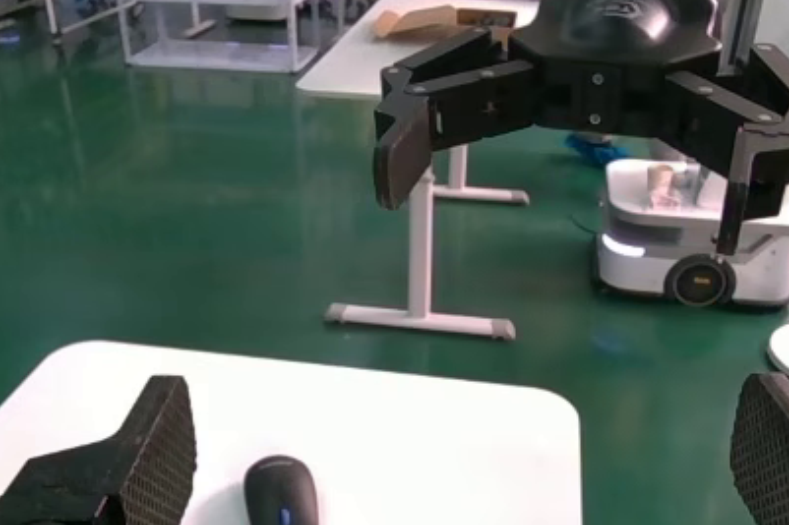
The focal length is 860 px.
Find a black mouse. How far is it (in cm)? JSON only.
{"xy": [282, 512], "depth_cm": 68.4}
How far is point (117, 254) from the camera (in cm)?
257.1
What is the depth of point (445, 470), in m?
0.789
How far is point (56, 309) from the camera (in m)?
2.313
